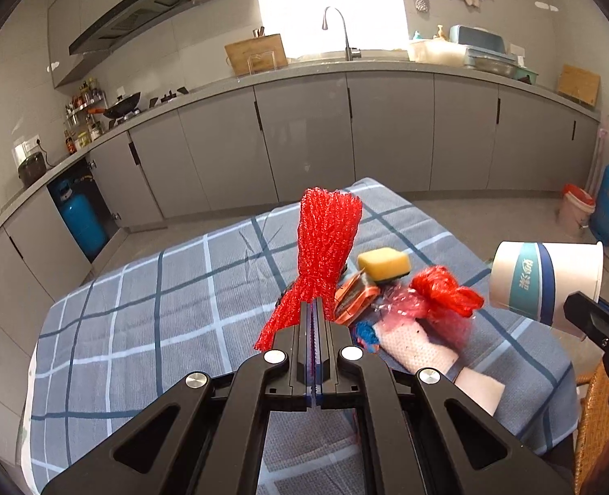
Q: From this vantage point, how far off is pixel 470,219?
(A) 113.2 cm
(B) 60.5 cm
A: (A) 113.2 cm
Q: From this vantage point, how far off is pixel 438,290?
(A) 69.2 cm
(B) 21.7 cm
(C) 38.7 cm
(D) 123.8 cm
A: (B) 21.7 cm
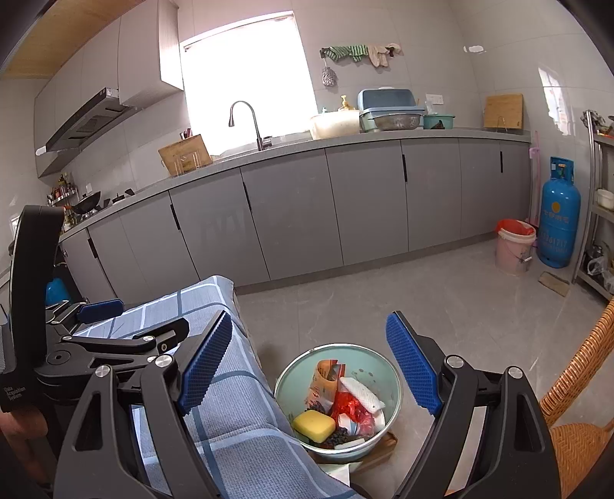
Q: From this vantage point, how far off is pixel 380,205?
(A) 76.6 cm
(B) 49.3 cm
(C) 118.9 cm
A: (C) 118.9 cm
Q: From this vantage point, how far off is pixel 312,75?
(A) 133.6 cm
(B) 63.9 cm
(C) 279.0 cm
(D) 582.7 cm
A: (A) 133.6 cm
